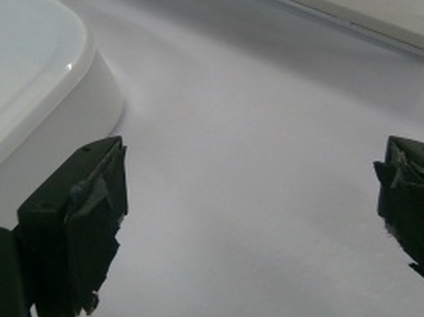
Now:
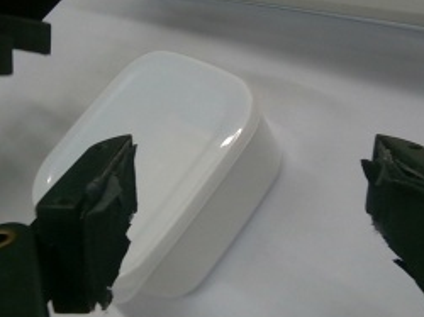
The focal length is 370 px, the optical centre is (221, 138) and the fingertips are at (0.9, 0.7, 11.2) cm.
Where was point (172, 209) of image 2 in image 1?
out of view
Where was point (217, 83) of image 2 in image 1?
[53, 13]
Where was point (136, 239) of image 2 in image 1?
out of view
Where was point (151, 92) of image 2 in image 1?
out of view
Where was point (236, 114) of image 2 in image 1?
[68, 49]
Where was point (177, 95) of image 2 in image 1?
[6, 20]
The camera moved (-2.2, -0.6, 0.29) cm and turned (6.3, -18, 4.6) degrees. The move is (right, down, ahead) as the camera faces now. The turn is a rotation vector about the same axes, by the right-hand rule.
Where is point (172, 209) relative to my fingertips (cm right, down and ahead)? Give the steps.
Match in image 1: out of view, so can't triangulate
Depth ≈ 15.9 cm
Right of the camera = (x - centre x) × depth / focal length = (172 - 221) × 15.9 / 370 = -2.1 cm
Down from the camera = (y - centre y) × depth / focal length = (209 - 138) × 15.9 / 370 = 3.1 cm
Offset = (right, down, depth) - fingertips = (-2.1, 3.1, 15.9) - (0.9, 0.7, 11.2) = (-3.0, 2.4, 4.7) cm
Is that point where the fingertips would close? no
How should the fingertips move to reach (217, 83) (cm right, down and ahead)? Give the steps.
Match in image 1: (53, 13)
Lens distortion: small
With the camera's turn undone = (53, 13) rotated by (-6.3, 18, -4.6) degrees = (175, 73)
Parallax in x = 175 - 217 = -42 px
Pixels from centre = 175 - 221 = -46 px
Depth = (focal length × move right - pixels from centre × move ahead) / parallax = (370 × (-2.2) - (-46) × 0.29) / (-42) = (-814 - (-13.34)) / (-42) = -800.66 / (-42) = 19.1 cm
Right of the camera = (x - centre x) × depth / focal length = (217 - 221) × 19.1 / 370 = -0.2 cm
Down from the camera = (y - centre y) × depth / focal length = (83 - 138) × 19.1 / 370 = -2.8 cm
Offset = (right, down, depth) - fingertips = (-0.2, -2.8, 19.1) - (0.9, 0.7, 11.2) = (-1.1, -3.5, 7.9) cm
Is that point where the fingertips would close? no
